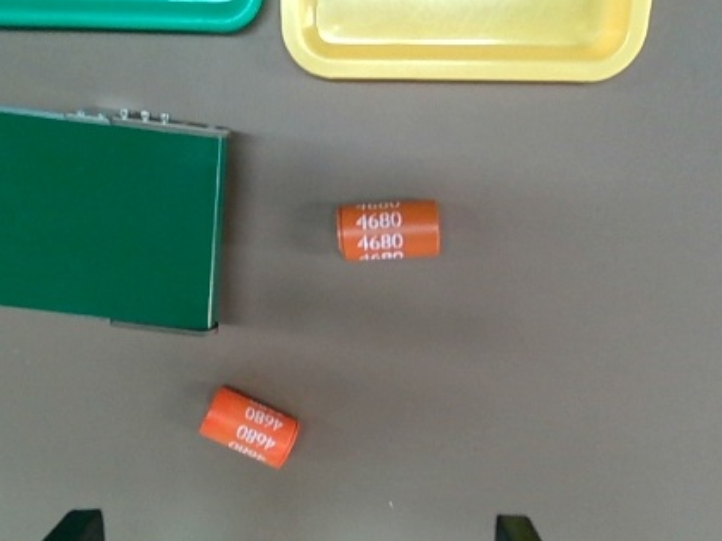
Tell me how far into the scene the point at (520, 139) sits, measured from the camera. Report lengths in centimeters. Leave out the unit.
54
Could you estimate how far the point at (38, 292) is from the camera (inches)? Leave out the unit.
20
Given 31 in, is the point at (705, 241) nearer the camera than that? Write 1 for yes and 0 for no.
1
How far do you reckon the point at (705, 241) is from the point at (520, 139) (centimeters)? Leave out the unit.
18
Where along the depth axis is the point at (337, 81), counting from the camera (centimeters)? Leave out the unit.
53
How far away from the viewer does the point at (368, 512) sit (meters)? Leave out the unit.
0.66
